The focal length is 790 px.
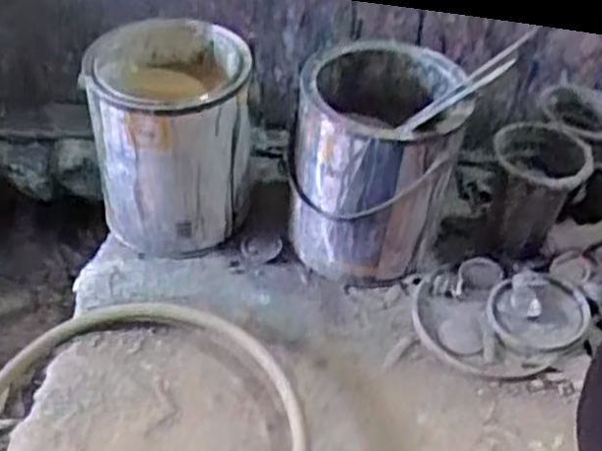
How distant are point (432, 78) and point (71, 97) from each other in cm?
46.8

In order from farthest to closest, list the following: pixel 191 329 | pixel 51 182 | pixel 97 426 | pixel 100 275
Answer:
pixel 51 182 → pixel 100 275 → pixel 191 329 → pixel 97 426

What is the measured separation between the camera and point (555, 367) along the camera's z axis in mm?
778

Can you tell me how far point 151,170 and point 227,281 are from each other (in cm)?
14.5

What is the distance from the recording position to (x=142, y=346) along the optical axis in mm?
772

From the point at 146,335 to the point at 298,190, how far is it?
0.209 metres

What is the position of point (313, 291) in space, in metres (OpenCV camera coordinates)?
(0.013, 0.070, 0.840)

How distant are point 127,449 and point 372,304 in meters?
0.291

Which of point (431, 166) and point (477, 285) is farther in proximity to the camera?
point (477, 285)

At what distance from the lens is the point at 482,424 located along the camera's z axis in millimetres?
730

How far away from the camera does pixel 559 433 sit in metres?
0.729

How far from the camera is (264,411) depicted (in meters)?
0.724

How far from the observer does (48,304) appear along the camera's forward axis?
1159 mm

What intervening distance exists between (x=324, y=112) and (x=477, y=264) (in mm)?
250

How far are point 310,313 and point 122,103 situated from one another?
0.283 m

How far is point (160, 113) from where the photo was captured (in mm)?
715

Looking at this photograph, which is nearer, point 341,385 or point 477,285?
point 341,385

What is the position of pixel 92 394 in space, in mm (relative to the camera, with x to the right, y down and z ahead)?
(-195, 158, 731)

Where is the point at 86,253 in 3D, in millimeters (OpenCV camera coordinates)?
(-341, 45, 1245)

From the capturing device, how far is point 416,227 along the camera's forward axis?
0.794 metres

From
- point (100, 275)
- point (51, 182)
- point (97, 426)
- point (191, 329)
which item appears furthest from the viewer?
point (51, 182)

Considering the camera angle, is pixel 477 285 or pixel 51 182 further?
pixel 51 182

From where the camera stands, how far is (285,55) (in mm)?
932
